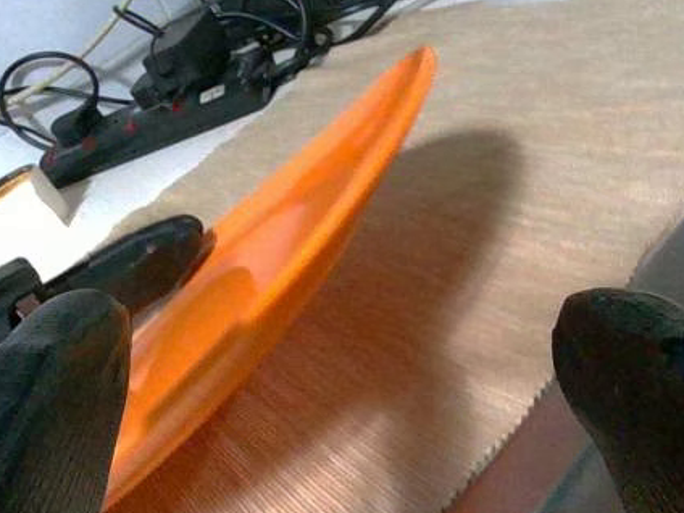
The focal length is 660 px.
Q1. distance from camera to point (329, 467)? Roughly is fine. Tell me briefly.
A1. 192mm.

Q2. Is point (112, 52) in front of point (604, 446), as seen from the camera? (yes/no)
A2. no

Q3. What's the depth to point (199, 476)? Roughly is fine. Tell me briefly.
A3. Roughly 213mm from the viewpoint.

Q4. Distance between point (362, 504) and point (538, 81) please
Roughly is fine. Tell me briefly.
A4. Looks like 235mm.

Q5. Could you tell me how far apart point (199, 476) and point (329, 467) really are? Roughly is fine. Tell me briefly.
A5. Estimated: 50mm.

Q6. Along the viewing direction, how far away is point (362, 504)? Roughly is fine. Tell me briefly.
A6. About 176mm from the camera.

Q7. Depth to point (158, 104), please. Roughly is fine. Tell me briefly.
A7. Depth: 554mm.

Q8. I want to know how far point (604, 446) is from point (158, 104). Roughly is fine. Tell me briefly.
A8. roughly 528mm

